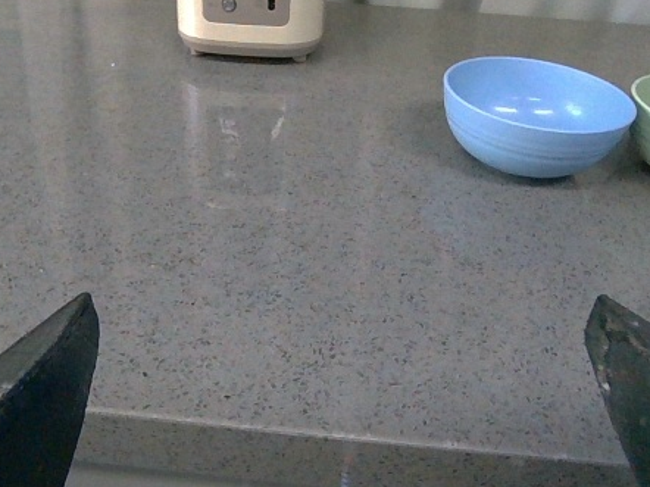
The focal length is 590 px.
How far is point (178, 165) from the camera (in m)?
0.429
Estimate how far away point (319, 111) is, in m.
0.514
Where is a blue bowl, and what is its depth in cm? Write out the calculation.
Position in the image: (528, 128)
Edges: (444, 103), (623, 133)
Apparent span = √((623 − 444)² + (133 − 103)²) = 181 px
Physical span ≈ 11.6 cm
Depth = focal length × physical span ÷ apparent span = 590 × 11.6 ÷ 181 = 37.8 cm
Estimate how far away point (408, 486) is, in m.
0.252
